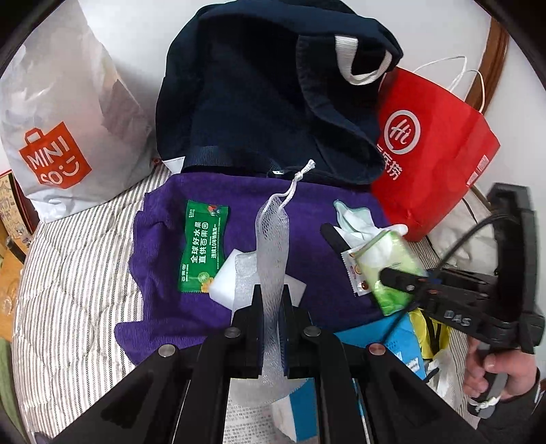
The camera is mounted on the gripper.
(1) How far away does the point at column 373, row 119 sit from the point where this was shot?
A: 10 centimetres B: 17 centimetres C: 31 centimetres D: 55 centimetres
Solution: C
(2) From this vantage point, how far off is the point at column 182, row 335?
A: 118 centimetres B: 59 centimetres C: 15 centimetres D: 30 centimetres
Solution: C
(3) Give me the range from the camera to the point at column 371, row 141.
A: 40 centimetres B: 24 centimetres
Solution: B
(4) what is distance of the point at column 167, row 333 to the camera
A: 14 centimetres B: 8 centimetres
Solution: A
